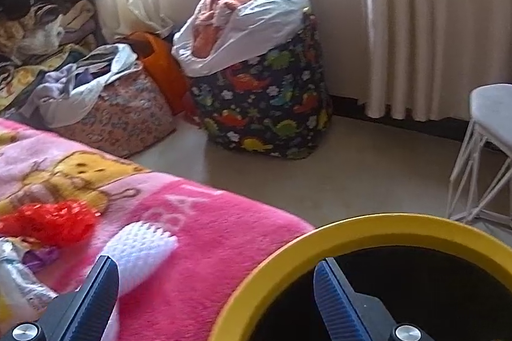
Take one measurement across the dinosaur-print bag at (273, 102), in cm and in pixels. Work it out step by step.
Actual span ≈ 50.0 cm
Opposite edges: (211, 139), (323, 73)
Apparent span = √((323 − 211)² + (139 − 73)²) = 130 px
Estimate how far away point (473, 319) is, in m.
0.224
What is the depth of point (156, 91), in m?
1.558
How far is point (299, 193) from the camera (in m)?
1.130
